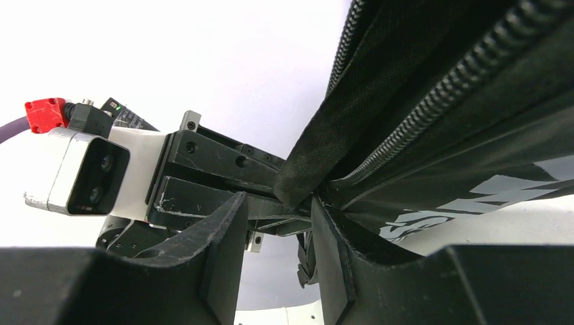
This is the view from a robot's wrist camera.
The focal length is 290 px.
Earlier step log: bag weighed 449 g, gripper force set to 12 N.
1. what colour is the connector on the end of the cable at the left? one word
Red
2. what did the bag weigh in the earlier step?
The bag weighed 449 g.
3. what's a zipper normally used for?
It's used to open and close things like bags or clothing.
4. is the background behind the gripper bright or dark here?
The background is bright, a very pale near-white surface.
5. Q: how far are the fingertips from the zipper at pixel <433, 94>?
0.096 m.
